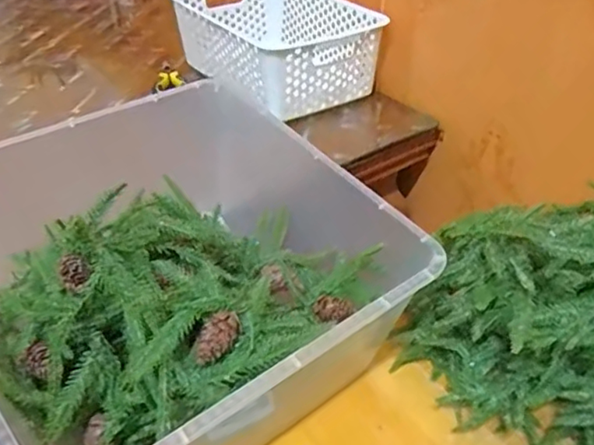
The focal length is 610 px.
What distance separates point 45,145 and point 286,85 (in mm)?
378

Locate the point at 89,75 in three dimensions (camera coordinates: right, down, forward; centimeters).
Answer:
(-34.2, -24.3, 102.8)

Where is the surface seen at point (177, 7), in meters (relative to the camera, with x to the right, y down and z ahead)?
(-0.192, -0.346, 0.987)

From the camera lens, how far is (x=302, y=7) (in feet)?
3.468

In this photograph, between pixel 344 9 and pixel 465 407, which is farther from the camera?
pixel 344 9

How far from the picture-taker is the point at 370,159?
78.9cm

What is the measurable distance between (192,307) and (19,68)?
86.1 centimetres

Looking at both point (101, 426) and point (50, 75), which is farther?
point (50, 75)

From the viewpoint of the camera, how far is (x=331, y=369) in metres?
0.520

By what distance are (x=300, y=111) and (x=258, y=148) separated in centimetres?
20.5

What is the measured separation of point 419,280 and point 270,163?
0.308 metres

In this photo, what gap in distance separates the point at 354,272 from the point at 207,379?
0.511 feet

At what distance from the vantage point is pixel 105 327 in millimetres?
445

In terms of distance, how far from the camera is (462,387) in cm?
47.5

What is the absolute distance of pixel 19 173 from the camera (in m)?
0.522

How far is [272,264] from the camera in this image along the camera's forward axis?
53.4 centimetres

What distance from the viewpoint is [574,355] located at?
451mm

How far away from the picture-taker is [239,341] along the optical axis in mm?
411

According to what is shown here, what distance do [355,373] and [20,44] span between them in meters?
1.001

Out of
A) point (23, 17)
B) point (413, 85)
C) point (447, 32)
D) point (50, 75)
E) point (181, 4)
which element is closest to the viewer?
point (447, 32)

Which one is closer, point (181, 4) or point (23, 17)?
point (181, 4)

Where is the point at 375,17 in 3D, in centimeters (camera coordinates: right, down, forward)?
(11.4, -29.6, 87.3)

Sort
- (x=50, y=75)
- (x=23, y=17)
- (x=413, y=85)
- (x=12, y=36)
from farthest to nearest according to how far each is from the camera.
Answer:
(x=23, y=17) > (x=12, y=36) > (x=50, y=75) > (x=413, y=85)
